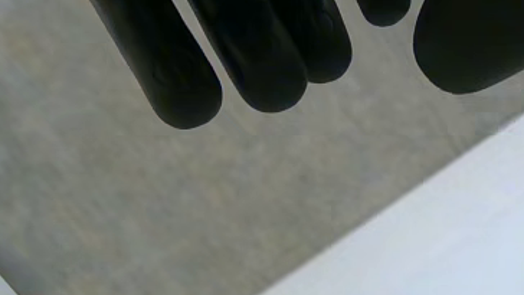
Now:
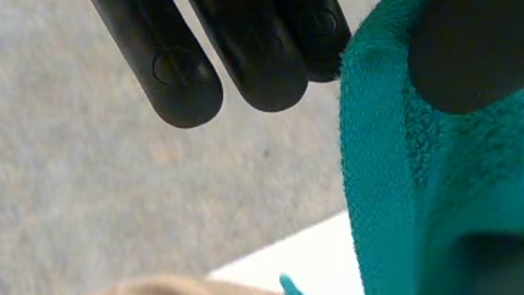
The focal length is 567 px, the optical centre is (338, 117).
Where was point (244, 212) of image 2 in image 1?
[292, 231]
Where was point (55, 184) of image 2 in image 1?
[131, 239]
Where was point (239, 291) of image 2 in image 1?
out of view
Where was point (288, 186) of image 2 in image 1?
[326, 202]
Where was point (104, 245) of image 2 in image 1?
[181, 280]
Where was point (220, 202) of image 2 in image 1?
[272, 226]
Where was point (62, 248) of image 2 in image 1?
[147, 288]
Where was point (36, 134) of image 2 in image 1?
[107, 201]
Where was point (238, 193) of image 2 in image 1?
[285, 216]
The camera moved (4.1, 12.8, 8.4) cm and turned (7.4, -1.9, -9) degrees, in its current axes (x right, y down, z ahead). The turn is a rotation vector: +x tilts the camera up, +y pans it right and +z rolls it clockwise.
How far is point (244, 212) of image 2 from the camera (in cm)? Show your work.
In image 1: (292, 231)
Lens distortion: small
Corrected for the turn = (292, 231) rotated by (-7.4, 1.9, 9) degrees = (286, 301)
Disparity in y = 301 − 212 = 89 px
Pixels from centre = 301 − 117 = 184 px
Depth = (focal length × move down − pixels from centre × move ahead) ÷ disparity = (567 × 12.8 − 184 × 8.4) ÷ 89 = (7257.6 − 1545.6) ÷ 89 = 5712 ÷ 89 = 64.2 cm
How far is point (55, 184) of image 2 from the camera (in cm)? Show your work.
In image 1: (131, 239)
Lens distortion: small
Corrected for the turn = (131, 239) rotated by (-7.4, 1.9, 9) degrees = (123, 282)
Disparity in y = 282 − 184 = 98 px
Pixels from centre = 282 − 117 = 165 px
Depth = (focal length × move down − pixels from centre × move ahead) ÷ disparity = (567 × 12.8 − 165 × 8.4) ÷ 98 = (7257.6 − 1386) ÷ 98 = 5871.6 ÷ 98 = 59.9 cm
